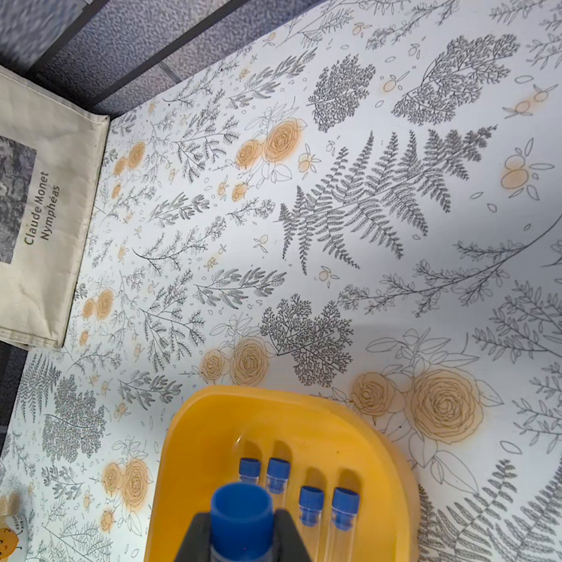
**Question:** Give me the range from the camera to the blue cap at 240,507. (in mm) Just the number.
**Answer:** 86

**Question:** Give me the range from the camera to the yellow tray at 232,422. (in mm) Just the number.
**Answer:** 276

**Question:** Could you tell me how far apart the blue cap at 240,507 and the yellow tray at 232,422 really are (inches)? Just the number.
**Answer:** 7.6

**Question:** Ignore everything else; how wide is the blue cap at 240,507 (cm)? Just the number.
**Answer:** 1.4

